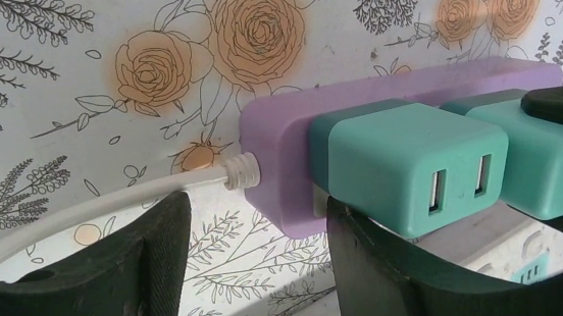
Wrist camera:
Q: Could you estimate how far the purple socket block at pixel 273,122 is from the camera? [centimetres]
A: Roughly 13.7 centimetres.
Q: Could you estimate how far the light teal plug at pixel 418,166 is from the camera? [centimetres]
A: Roughly 9.8 centimetres.
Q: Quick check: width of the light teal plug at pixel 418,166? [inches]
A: Looks like 2.3 inches.
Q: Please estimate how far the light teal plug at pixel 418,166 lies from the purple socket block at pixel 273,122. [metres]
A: They're about 0.053 metres apart.
